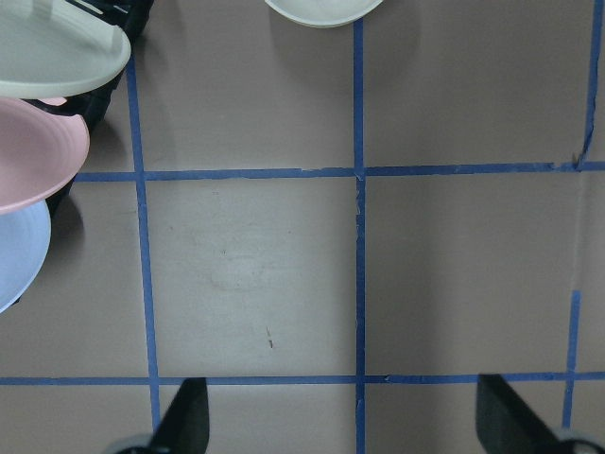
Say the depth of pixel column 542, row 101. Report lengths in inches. 18 inches
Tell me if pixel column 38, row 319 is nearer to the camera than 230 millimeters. no
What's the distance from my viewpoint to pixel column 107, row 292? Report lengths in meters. 0.50 meters
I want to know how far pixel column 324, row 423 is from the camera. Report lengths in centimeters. 52 centimeters
